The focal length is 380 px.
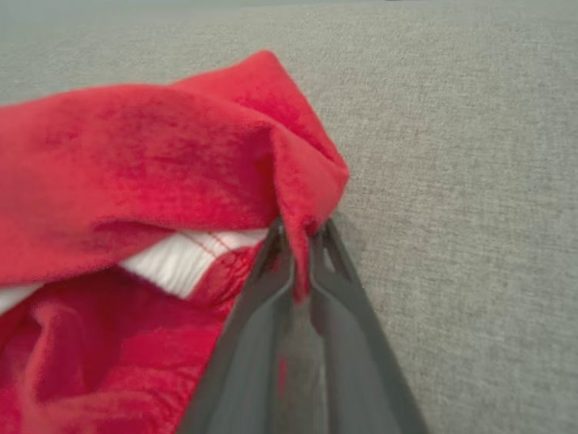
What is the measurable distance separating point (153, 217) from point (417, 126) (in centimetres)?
11.3

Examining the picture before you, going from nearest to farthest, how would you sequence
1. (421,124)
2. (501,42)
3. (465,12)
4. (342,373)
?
(342,373) < (421,124) < (501,42) < (465,12)

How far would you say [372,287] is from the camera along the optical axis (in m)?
0.115

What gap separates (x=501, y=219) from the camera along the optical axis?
0.120 meters

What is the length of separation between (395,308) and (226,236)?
5.3 centimetres

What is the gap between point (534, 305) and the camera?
103mm

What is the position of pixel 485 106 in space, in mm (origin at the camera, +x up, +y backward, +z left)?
(45, -152, -81)

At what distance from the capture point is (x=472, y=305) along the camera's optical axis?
106 mm

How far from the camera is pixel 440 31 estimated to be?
0.653ft

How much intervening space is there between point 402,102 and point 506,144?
0.151 ft

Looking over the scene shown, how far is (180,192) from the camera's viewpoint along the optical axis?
9.0 centimetres

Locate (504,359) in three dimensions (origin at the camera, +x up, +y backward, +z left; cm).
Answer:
(-3.6, -9.7, -5.5)

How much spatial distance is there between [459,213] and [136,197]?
9.8 centimetres

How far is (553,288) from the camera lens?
0.343 feet

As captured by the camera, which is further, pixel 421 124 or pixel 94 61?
pixel 94 61

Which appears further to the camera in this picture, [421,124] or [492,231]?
[421,124]

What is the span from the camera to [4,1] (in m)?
0.772

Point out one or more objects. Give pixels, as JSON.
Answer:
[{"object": "garment", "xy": [51, 203]}]
